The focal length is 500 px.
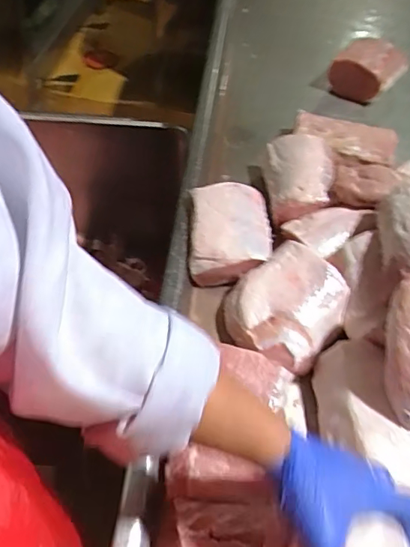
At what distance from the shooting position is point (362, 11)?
6.976 feet

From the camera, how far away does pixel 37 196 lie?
292 mm

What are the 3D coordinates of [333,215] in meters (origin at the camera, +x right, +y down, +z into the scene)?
(0.199, -0.090, 0.771)

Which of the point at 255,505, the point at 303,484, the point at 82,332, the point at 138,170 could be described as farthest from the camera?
the point at 138,170

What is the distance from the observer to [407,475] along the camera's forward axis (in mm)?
533

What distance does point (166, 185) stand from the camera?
1.43m

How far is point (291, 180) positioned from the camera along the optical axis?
81.7cm

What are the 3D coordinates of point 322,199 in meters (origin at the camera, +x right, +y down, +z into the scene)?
(0.186, -0.117, 0.787)

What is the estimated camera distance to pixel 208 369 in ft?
1.24

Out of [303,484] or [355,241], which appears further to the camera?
[355,241]

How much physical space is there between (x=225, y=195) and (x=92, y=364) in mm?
488

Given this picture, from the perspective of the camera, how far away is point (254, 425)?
15.23 inches

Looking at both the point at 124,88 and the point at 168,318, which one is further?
the point at 124,88

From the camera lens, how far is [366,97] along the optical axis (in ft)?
3.76

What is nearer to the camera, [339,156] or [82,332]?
[82,332]

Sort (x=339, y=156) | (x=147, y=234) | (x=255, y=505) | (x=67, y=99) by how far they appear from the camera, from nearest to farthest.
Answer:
(x=255, y=505)
(x=339, y=156)
(x=147, y=234)
(x=67, y=99)

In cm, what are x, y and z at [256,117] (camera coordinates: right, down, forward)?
(15.2, -46.0, 145.4)

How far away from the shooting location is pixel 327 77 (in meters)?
1.17

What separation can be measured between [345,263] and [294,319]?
0.377ft

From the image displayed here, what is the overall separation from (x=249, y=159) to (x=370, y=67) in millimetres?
437

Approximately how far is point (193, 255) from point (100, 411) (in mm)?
389

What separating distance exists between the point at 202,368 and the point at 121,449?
0.09 metres

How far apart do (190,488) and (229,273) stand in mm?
299
